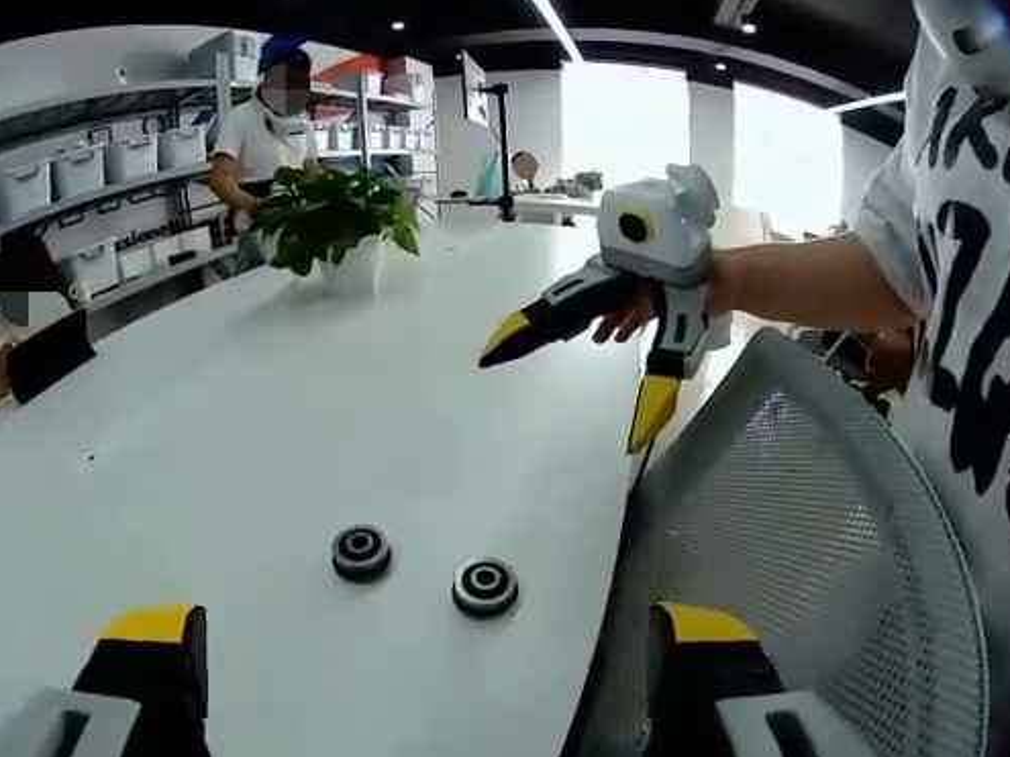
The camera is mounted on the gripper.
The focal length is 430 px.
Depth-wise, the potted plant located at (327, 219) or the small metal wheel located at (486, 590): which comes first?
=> Between the potted plant located at (327, 219) and the small metal wheel located at (486, 590), the one closer to the camera is the small metal wheel.
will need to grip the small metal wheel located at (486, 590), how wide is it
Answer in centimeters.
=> A gripper closing on the small metal wheel located at (486, 590) needs an opening of about 4.2 cm.
